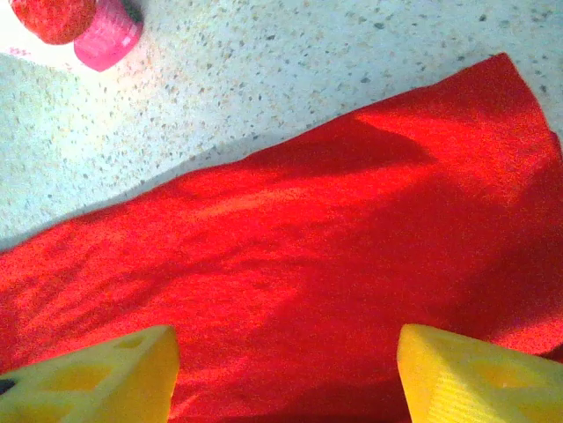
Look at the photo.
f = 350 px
What's the depth to the spot at 69,193?
=> 9.7 inches
Can you tell how far the spot at 503,384 is from the camera?
=> 2.8 inches
I need to know: is the spot at 391,27 over 3 inches from the camera?
=> Yes
What distance separates the spot at 503,384 from the spot at 69,193?
=> 10.6 inches
